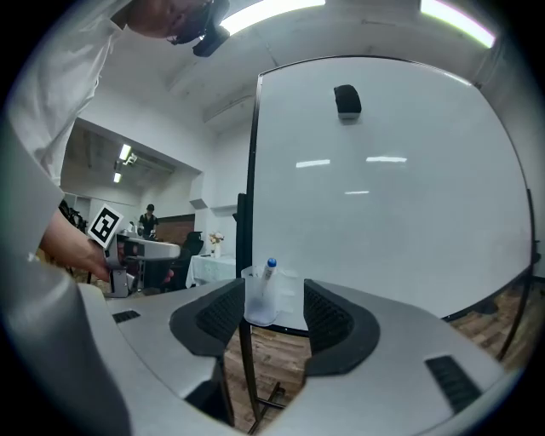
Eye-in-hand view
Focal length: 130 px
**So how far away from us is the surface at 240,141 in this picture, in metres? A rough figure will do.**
~2.10 metres

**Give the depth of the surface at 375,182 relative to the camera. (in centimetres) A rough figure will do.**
~20 centimetres

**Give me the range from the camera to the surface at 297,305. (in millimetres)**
~221 millimetres

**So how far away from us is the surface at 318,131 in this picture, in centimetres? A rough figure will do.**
~26 centimetres

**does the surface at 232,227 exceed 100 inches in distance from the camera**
no

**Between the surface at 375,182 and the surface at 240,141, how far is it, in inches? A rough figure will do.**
~95 inches

